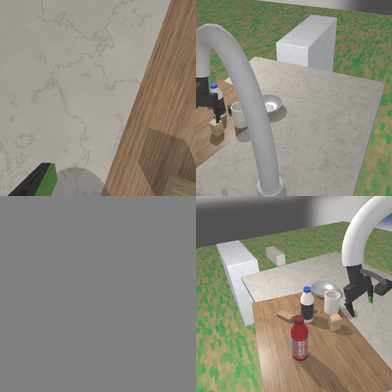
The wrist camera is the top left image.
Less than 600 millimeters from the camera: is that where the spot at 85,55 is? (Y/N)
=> Y
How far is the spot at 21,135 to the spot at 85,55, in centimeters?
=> 12.4 centimeters
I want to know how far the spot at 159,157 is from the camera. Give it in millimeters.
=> 236 millimeters
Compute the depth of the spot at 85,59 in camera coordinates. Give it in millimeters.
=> 247 millimeters
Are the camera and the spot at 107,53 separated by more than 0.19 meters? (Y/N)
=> Y
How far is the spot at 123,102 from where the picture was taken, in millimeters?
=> 241 millimeters
